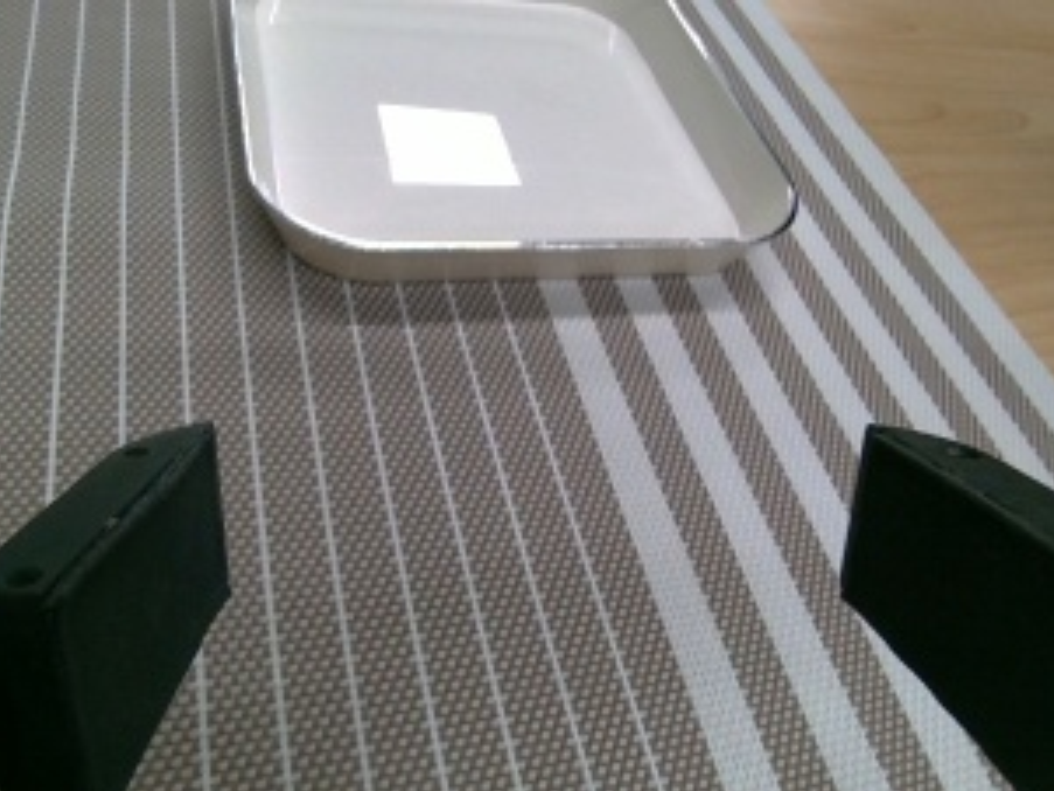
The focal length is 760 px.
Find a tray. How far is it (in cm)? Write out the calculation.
Location: (491, 138)
Edge pixels: (246, 140), (761, 140)
Apparent size = 761 − 246 = 515 px
Actual size ≈ 15.1 cm
Distance from the camera = focal length × actual size ÷ apparent size = 760 × 15.1 ÷ 515 = 22.3 cm
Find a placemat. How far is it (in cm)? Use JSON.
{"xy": [537, 645], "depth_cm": 14.6}
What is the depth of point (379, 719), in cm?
13.3
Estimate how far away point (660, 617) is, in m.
0.15
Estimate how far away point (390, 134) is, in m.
0.22
